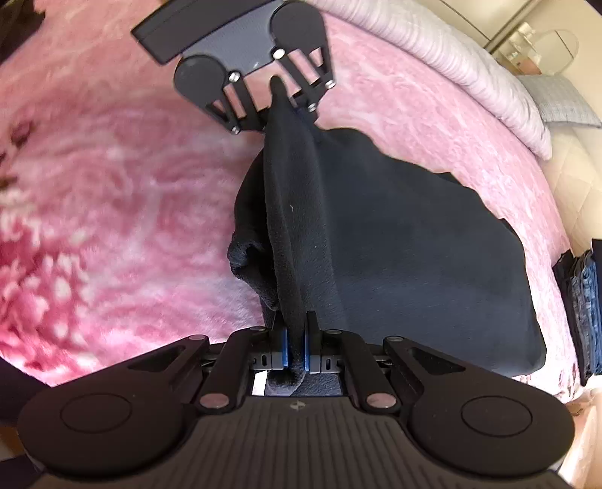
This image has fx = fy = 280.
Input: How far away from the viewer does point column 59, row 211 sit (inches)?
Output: The z-distance from the camera to point column 59, row 211 is 6.2 in.
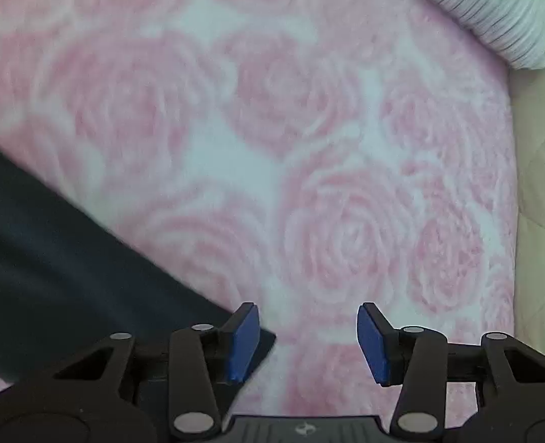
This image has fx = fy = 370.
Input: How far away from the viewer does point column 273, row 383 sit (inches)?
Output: The z-distance from the camera to point column 273, row 383 is 8.8 in.
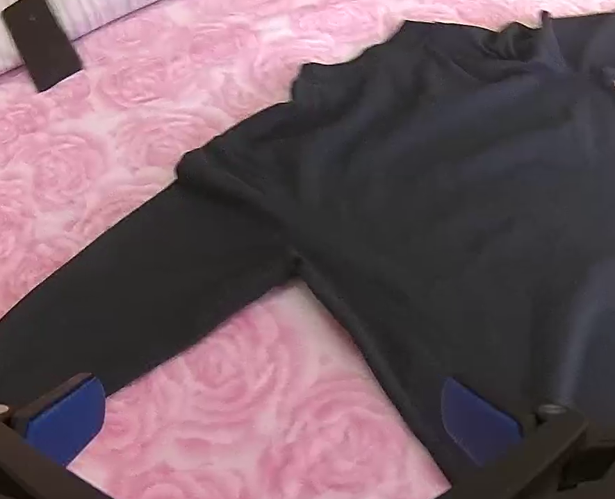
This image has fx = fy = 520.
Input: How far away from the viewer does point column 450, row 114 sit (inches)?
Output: The z-distance from the camera to point column 450, row 114 is 19.2 in.
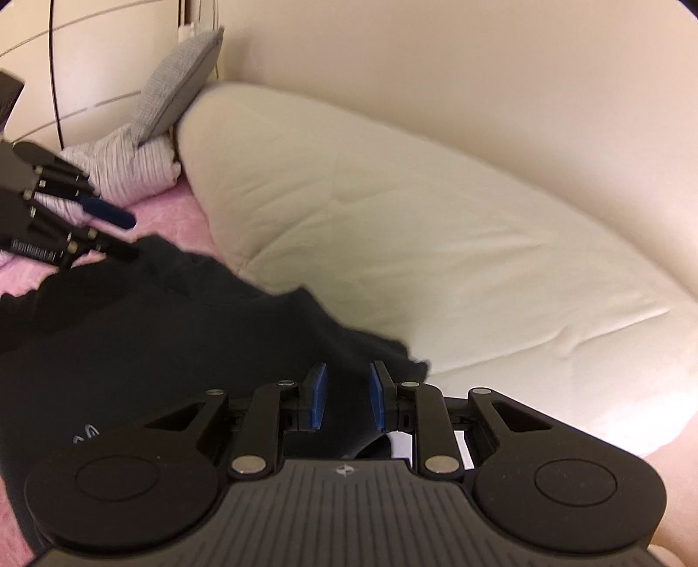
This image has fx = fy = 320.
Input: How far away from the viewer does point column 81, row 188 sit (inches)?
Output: The z-distance from the camera to point column 81, row 188 is 9.6 in.
